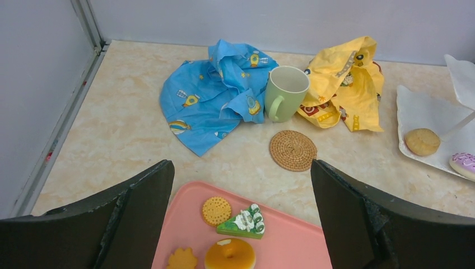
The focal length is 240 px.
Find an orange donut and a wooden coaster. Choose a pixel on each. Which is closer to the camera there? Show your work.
Orange donut: at (229, 254), depth ≈ 33.1 cm
Wooden coaster: at (292, 148), depth ≈ 49.7 cm
Depths: 33.1 < 49.7
Answer: orange donut
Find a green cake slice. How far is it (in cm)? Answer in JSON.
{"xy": [245, 225], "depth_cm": 35.7}
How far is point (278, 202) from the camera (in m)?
0.427
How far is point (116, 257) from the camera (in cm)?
8.3
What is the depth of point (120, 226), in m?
0.085
